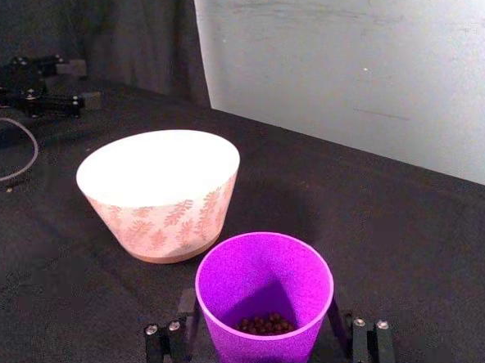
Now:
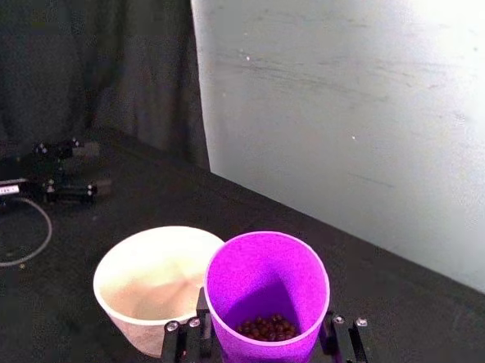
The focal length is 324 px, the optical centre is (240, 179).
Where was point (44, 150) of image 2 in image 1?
[23, 63]
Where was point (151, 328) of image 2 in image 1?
[141, 211]
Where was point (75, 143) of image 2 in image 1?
[59, 59]
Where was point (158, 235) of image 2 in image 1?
[150, 140]
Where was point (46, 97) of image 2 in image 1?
[35, 46]
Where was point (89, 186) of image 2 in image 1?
[75, 97]
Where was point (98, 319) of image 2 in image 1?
[89, 233]
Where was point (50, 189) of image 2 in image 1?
[30, 97]
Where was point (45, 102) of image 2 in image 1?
[35, 51]
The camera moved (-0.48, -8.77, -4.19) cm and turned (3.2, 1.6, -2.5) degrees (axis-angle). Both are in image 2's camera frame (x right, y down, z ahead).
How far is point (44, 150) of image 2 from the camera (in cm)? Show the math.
In image 1: (23, 63)
Lens distortion: small
With the camera's turn undone = (23, 63) rotated by (-3.2, -1.6, 2.5) degrees = (19, 72)
Parallax in y = 72 − 150 = -78 px
Pixels from centre = 72 − 179 = -107 px
Depth = (focal length × move down − pixels from centre × move ahead) / parallax = (324 × (-8.77) − (-107) × (-4.19)) / (-78) = (-2841.48 − 448.33) / (-78) = -3289.81 / (-78) = 42.2 cm
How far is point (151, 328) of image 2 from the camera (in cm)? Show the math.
In image 1: (141, 211)
Lens distortion: small
With the camera's turn undone = (141, 211) rotated by (-3.2, -1.6, 2.5) degrees = (129, 225)
Parallax in y = 225 − 328 = -103 px
Pixels from centre = 225 − 179 = 46 px
Depth = (focal length × move down − pixels from centre × move ahead) / parallax = (324 × (-8.77) − 46 × (-4.19)) / (-103) = (-2841.48 − (-192.74)) / (-103) = -2648.74 / (-103) = 25.7 cm
